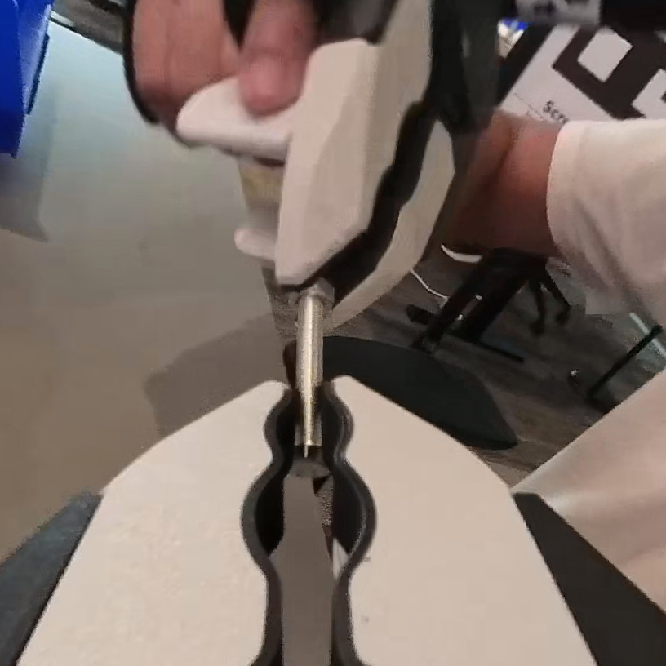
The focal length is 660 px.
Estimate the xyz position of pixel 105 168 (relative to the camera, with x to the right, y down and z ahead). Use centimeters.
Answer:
(-15.5, -10.6, 46.4)

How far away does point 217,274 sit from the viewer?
43.2 centimetres

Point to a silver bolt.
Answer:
[308, 356]

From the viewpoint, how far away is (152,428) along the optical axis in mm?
294

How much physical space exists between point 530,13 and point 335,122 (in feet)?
0.406

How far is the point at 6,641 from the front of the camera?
6.7cm

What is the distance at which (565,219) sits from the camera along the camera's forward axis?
0.458m

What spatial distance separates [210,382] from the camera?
1.127ft

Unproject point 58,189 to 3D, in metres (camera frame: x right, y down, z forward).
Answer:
(-0.166, -0.082, 0.410)

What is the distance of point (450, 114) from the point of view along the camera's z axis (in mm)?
220

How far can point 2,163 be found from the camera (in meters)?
0.403

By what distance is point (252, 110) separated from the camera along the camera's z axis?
0.175 metres
